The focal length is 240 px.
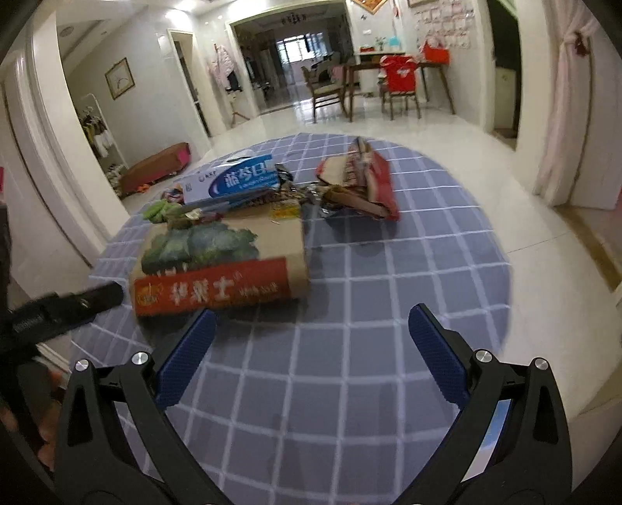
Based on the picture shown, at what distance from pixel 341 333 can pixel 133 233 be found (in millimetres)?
351

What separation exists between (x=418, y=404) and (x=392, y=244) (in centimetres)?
11.8

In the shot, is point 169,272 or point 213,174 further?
point 213,174

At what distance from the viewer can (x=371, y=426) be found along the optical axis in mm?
91

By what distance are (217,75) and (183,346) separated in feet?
14.11

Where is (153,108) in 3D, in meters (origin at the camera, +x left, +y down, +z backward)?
(2.019, -1.672, -2.217)

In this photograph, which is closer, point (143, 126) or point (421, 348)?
point (421, 348)

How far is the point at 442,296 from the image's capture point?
0.14 meters

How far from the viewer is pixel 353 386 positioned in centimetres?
11.0

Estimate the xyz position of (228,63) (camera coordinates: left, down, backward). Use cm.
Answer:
(136.4, -286.4, -295.2)

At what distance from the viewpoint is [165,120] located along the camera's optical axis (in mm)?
2366

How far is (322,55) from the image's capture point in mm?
3895

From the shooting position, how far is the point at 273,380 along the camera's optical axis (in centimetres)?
12.1

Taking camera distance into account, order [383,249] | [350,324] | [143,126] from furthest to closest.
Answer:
[143,126] > [383,249] > [350,324]

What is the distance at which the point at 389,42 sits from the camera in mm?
2864

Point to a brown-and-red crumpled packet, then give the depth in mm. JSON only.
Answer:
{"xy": [366, 183], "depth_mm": 192}

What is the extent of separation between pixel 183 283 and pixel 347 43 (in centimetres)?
508.4

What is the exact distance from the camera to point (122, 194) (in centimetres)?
257.3
